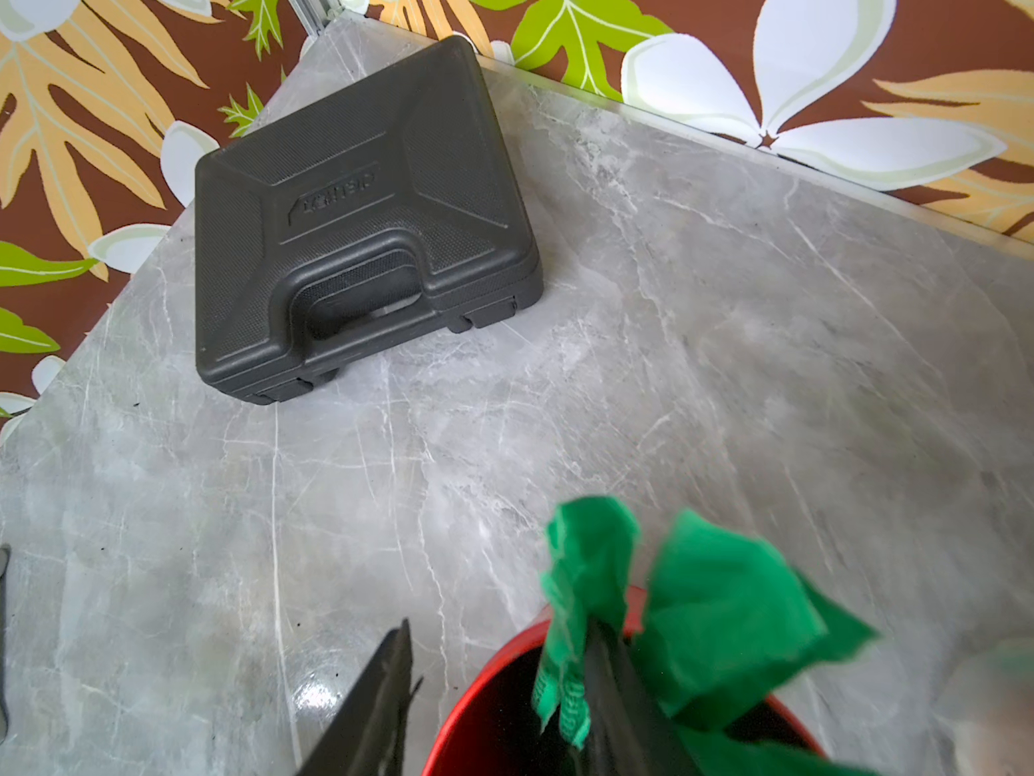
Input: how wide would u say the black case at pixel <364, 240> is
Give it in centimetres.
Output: 22.5 cm.
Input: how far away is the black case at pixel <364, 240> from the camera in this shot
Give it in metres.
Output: 0.282 m.
